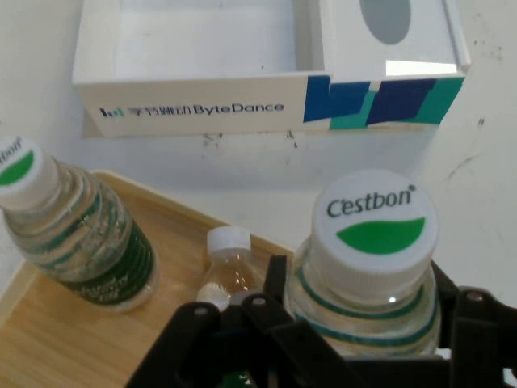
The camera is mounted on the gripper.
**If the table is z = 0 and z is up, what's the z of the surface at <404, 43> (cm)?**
7.3

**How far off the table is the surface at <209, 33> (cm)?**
0.0

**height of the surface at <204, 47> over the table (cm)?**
0.0

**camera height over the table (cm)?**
38.2

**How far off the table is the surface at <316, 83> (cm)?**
6.8

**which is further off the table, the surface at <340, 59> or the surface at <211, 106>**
surface at <340, 59>

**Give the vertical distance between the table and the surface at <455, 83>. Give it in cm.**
6.4

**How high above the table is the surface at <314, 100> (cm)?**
4.7

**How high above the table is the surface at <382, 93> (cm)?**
5.3

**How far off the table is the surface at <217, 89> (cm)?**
6.4

